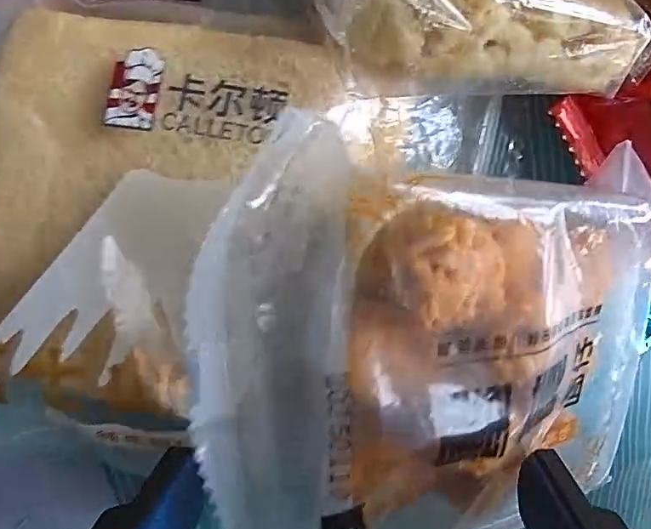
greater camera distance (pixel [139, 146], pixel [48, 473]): pixel [48, 473]
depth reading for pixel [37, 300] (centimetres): 9.8
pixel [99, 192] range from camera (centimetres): 10.0
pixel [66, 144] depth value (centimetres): 9.8
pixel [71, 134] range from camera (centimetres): 9.8
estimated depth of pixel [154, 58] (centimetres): 9.9
